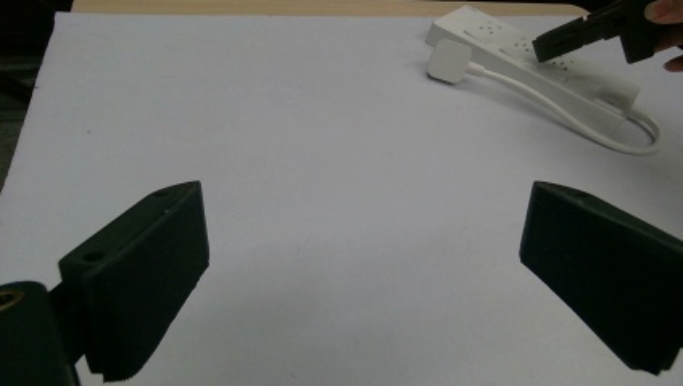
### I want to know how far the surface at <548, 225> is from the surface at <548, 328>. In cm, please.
15 centimetres

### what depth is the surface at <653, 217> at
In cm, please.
28 centimetres

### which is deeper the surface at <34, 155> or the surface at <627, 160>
the surface at <627, 160>

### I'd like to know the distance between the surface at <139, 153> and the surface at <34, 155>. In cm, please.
6 centimetres

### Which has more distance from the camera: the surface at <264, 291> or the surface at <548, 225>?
the surface at <264, 291>

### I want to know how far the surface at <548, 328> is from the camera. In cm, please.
20 centimetres

